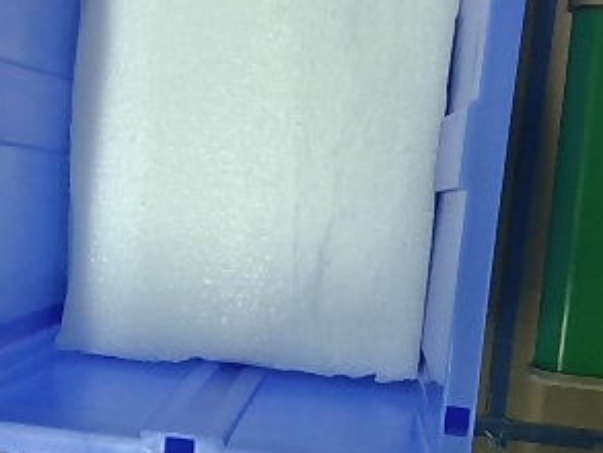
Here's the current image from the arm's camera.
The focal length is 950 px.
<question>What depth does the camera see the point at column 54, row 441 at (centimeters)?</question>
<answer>~33.2 cm</answer>
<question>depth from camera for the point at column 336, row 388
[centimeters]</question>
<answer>~42.1 cm</answer>
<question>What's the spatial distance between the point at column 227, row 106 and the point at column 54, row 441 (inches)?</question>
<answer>~6.7 in</answer>
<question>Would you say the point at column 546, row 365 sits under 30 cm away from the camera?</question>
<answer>no</answer>
